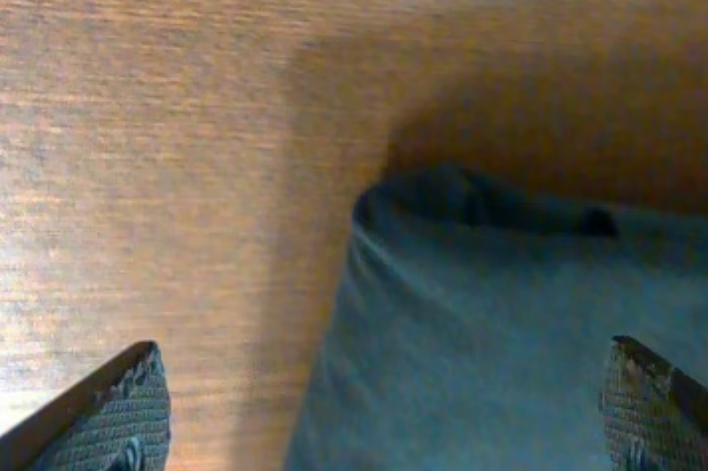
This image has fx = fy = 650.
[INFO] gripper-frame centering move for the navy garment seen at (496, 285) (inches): 1.1 to the right and 1.3 down
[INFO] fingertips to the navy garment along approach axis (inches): 2.4
